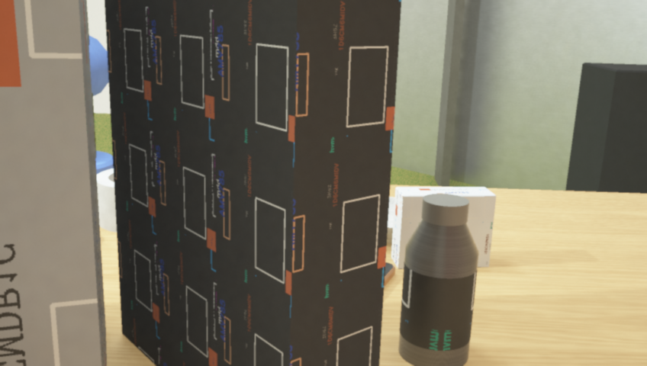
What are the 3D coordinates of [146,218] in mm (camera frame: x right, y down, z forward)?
(-110, 22, 406)

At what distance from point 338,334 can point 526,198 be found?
583mm

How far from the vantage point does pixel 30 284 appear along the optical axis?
0.256 m

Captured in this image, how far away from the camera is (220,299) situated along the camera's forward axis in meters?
0.347

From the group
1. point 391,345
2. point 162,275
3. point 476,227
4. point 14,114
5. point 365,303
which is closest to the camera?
point 14,114

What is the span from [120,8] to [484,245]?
0.381 m

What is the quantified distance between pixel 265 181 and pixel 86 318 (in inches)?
3.72

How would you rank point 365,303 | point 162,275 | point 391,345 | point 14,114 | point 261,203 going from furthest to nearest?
point 391,345 → point 162,275 → point 365,303 → point 261,203 → point 14,114

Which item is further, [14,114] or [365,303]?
[365,303]

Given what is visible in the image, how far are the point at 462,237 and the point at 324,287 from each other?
0.144 m

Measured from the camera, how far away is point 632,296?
1.833ft

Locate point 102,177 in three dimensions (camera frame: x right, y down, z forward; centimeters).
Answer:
(-23.4, -0.6, 69.5)

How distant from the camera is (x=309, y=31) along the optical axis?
0.269 metres

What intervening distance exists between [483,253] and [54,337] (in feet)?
1.405

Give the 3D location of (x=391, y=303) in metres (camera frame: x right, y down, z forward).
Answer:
(0.055, 0.097, 0.532)

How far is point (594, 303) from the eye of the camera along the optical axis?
0.543m

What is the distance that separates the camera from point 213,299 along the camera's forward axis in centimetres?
35.3

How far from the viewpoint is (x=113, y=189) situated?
2.166 feet

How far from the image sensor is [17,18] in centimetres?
23.1

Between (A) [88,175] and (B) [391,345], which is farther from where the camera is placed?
(B) [391,345]

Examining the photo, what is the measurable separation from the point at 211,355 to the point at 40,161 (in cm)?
16.3

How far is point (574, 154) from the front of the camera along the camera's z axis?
1729 millimetres

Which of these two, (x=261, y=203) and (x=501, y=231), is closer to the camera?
(x=261, y=203)
